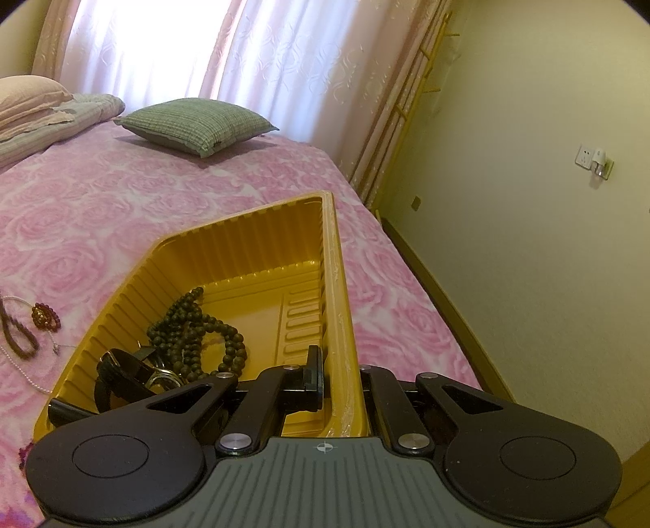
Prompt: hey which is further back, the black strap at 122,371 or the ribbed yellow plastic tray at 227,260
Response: ribbed yellow plastic tray

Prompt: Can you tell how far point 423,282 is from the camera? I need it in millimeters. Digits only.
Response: 1753

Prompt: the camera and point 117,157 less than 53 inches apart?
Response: yes

